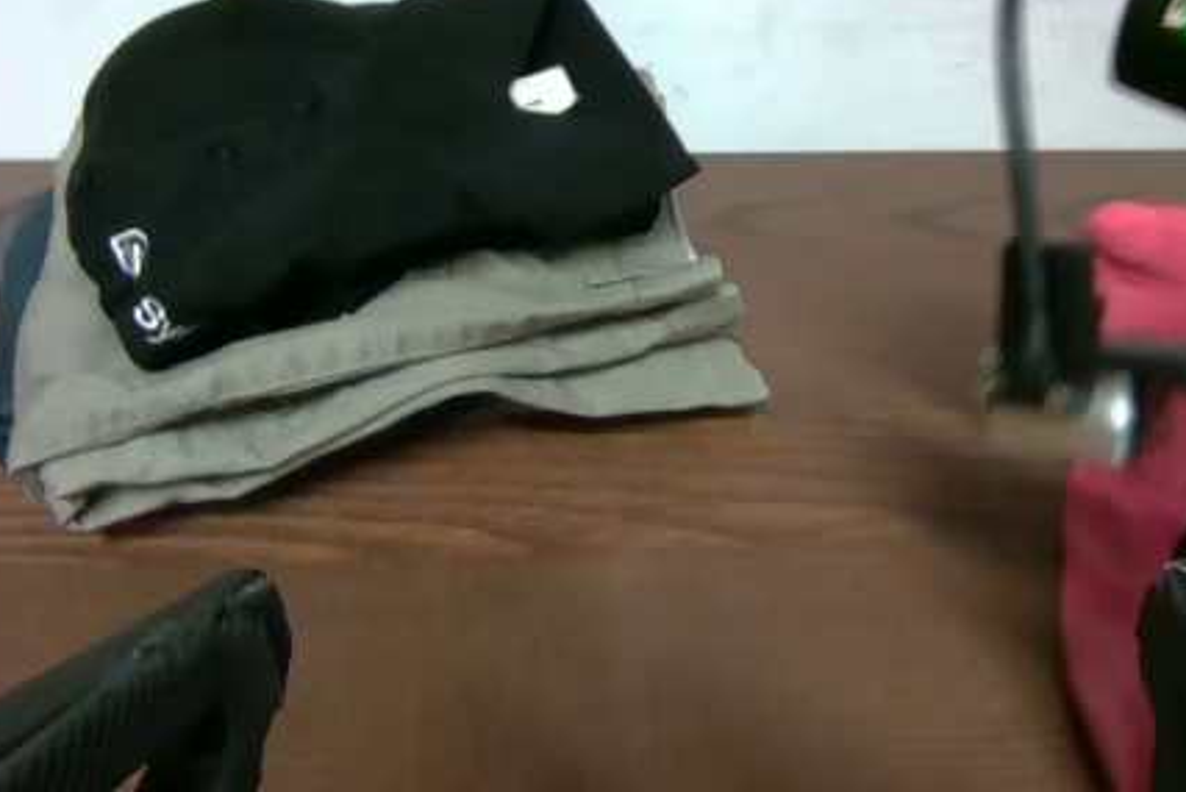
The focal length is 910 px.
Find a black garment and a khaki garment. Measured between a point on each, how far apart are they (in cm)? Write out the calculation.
Black garment: pixel (312, 148), depth ≈ 33.6 cm
Khaki garment: pixel (579, 332), depth ≈ 35.8 cm
Offset in the image plane ≈ 11.9 cm
Depth offset = 35.8 - 33.6 = 2.2 cm
Straight-line distance = sqrt(offset in the image plane^2 + depth offset^2) = sqrt(11.9^2 + 2.2^2) = 12.1 cm
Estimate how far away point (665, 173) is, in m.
0.394
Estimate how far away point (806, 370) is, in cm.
40.6
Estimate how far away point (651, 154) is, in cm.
39.5
